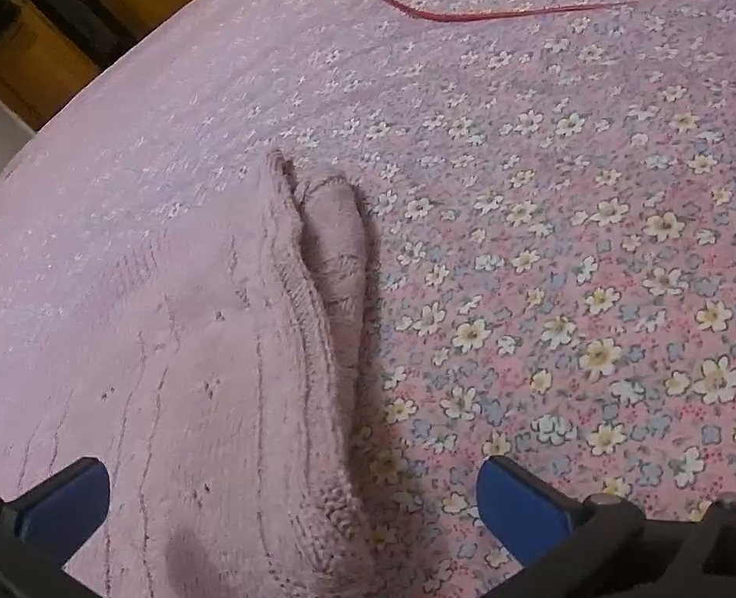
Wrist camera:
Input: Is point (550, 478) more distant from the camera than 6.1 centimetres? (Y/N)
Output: Y
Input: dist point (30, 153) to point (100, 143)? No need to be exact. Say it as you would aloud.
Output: sixty-two centimetres
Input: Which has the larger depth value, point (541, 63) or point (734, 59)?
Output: point (541, 63)
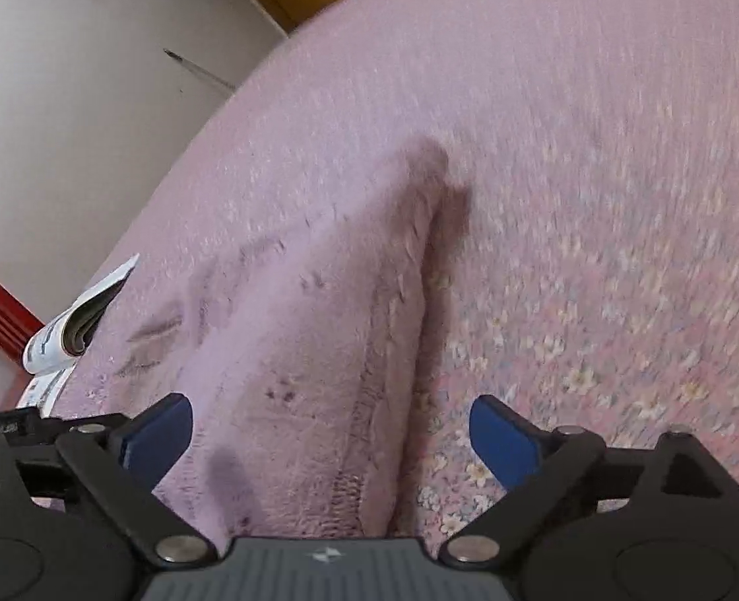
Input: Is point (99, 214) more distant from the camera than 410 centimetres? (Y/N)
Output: N
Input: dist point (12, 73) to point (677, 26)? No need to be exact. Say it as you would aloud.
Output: two hundred thirty-one centimetres
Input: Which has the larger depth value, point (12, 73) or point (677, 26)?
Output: point (12, 73)
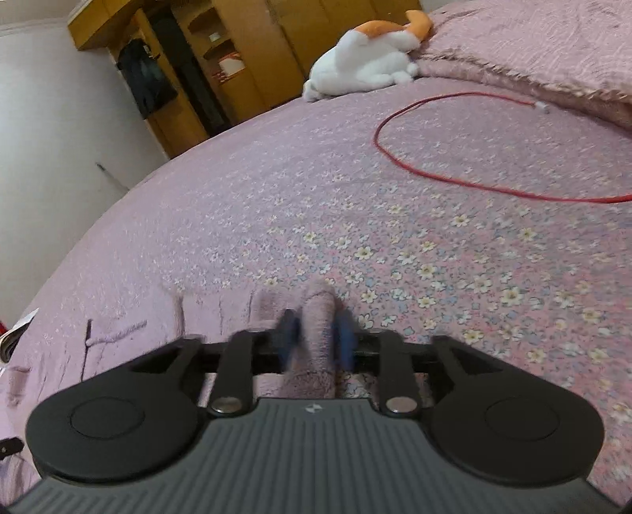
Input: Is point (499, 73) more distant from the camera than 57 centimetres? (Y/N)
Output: N
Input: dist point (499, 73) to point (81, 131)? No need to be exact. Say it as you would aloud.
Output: two hundred eighty-nine centimetres
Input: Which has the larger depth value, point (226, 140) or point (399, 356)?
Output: point (226, 140)
